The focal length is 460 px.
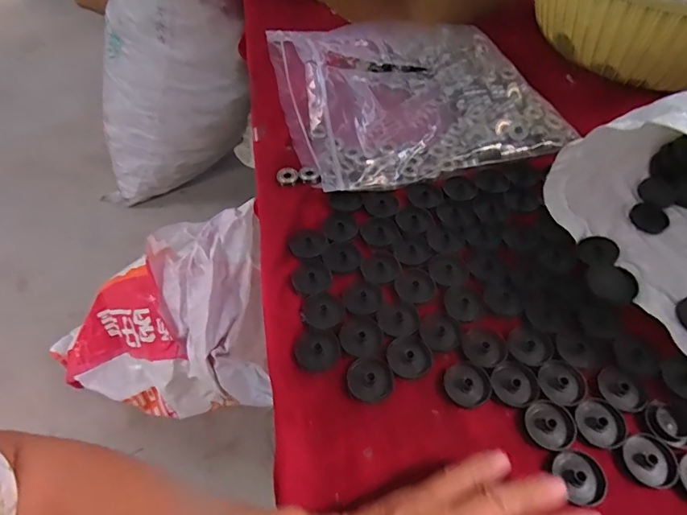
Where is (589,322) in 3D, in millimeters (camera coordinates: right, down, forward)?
(194, 51, 366)

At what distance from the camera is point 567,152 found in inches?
15.35

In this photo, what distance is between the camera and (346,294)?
379mm

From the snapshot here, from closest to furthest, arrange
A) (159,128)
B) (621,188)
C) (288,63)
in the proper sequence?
(621,188) < (288,63) < (159,128)

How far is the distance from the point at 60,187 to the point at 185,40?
0.818m

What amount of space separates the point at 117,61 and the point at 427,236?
1099 millimetres

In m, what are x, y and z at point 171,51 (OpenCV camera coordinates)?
(-0.388, -0.465, 1.045)

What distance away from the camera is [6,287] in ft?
3.818

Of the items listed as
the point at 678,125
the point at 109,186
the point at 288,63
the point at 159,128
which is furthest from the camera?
the point at 109,186

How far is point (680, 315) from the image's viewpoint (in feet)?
1.211

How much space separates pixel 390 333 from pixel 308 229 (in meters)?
0.125

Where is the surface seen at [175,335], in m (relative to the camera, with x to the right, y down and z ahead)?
(-0.268, 0.125, 0.739)

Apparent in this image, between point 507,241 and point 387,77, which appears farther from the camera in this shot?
point 387,77

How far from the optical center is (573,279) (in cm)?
38.7

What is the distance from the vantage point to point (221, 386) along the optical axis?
0.699 m

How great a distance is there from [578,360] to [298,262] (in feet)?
0.772

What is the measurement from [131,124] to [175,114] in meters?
0.166

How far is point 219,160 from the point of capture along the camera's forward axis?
4.535 feet

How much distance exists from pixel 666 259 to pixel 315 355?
1.041 ft

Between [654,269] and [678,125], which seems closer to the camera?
[678,125]

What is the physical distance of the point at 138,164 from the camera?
1266 millimetres

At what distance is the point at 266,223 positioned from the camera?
425mm

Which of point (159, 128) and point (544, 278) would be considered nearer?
point (544, 278)
